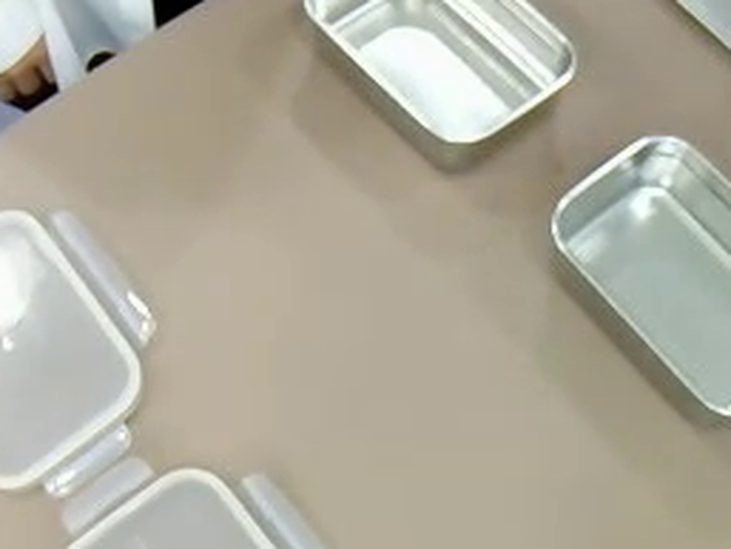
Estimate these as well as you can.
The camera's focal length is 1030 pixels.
Check whether the surface at [607, 487] lies at a greater depth than the surface at [698, 92]. Reply YES or NO.
NO
Tell me the distance from the viewpoint to the surface at [436, 135].
approximately 68.9 centimetres
Depth reading at the surface at [465, 467]?
approximately 64.0 centimetres
From the surface at [436, 135], how far is the surface at [146, 166]?
approximately 21.2 centimetres
Camera distance of the surface at [567, 459]?
approximately 64.2 centimetres
Can you tell how far the surface at [157, 120] is from the camera?
approximately 75.7 centimetres
Say the depth of the surface at [146, 166].
approximately 74.0 centimetres
